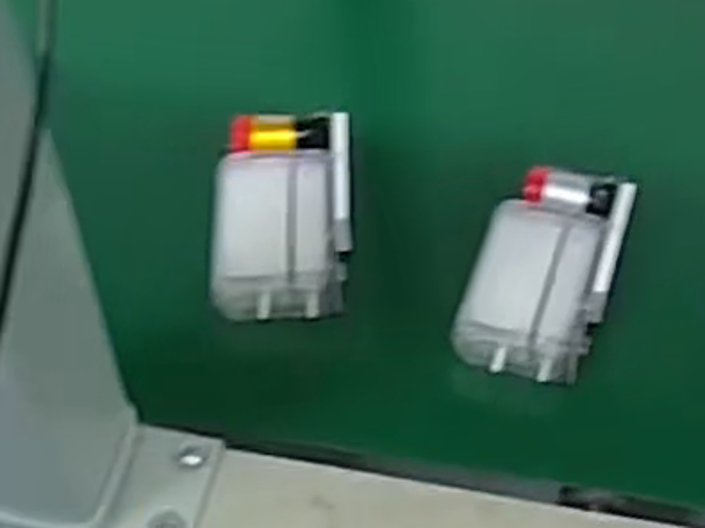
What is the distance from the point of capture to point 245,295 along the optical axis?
388 mm

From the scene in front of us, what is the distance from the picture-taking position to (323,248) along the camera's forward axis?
0.394 metres

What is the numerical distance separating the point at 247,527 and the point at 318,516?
21 millimetres

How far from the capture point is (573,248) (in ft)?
1.259

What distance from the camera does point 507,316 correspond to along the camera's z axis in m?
0.370

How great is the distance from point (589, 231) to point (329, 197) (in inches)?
3.46

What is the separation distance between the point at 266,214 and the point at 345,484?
0.096 m

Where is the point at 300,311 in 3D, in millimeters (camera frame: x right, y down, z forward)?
(-16, 16, 388)

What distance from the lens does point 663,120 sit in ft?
3.480

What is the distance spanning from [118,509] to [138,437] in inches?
0.95

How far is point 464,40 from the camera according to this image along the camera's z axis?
0.881 m

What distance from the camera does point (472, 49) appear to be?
885mm

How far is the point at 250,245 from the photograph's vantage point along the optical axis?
39.0cm

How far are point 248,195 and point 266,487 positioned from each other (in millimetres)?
102

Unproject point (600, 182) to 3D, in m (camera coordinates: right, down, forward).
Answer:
(0.085, -0.028, 0.402)

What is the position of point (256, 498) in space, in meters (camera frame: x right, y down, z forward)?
(-0.028, 0.069, 0.350)

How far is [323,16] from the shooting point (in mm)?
735

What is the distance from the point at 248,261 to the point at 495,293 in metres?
0.079
